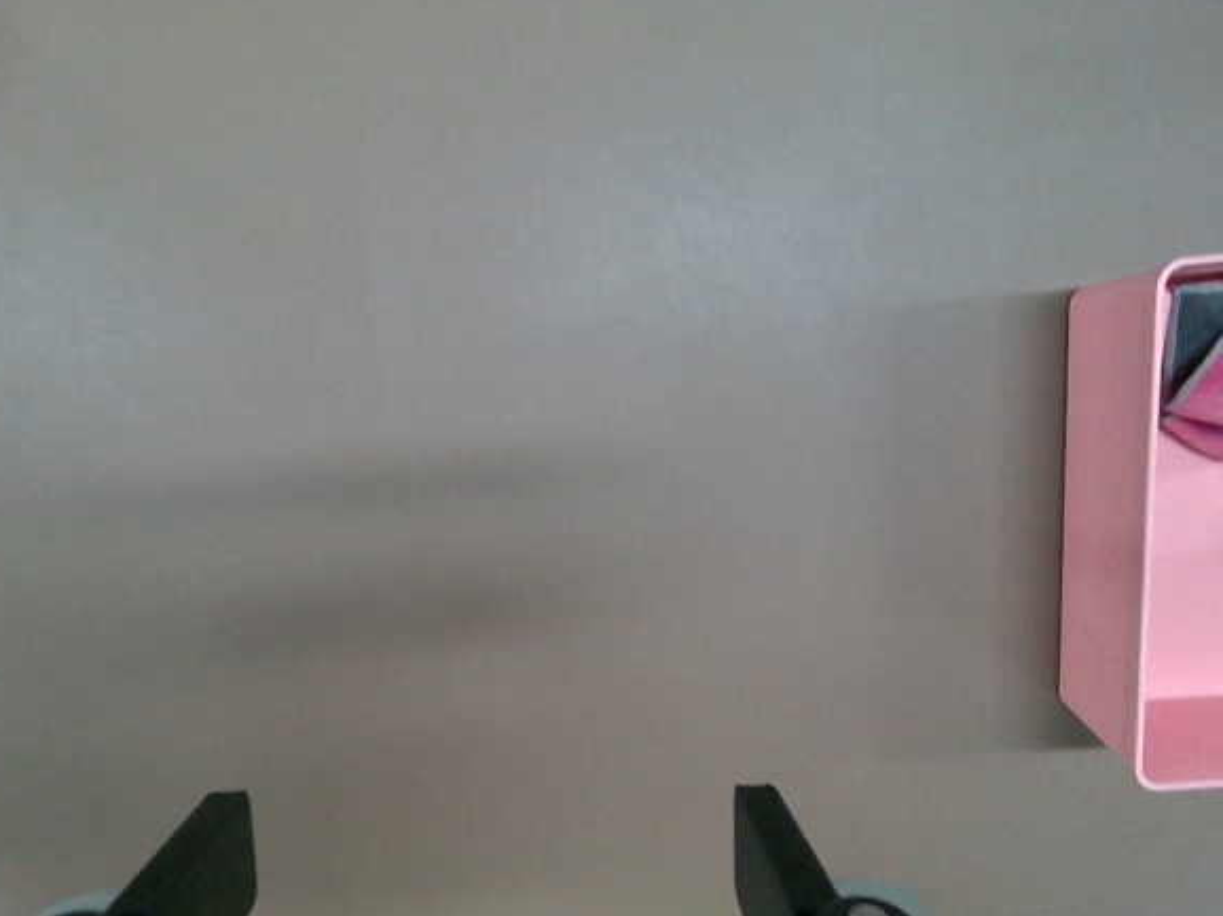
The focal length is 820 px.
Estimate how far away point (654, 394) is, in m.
0.57
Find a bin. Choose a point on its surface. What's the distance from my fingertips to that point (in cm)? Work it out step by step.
Where the fingertips would meet: at (497, 800), depth ≈ 16.4 cm
Bin: at (1105, 521), depth ≈ 52.4 cm
Forward = object depth − fingertip depth = 52.4 − 16.4 = 36.0 cm
Right of the fingertips ≈ 36.9 cm
Down from the fingertips ≈ -4.8 cm
Total distance = √(forward² + right² + down²) = √(36.0² + 36.9² + (-4.8)²) = 51.8 cm
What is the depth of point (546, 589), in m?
0.61
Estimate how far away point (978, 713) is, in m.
0.61
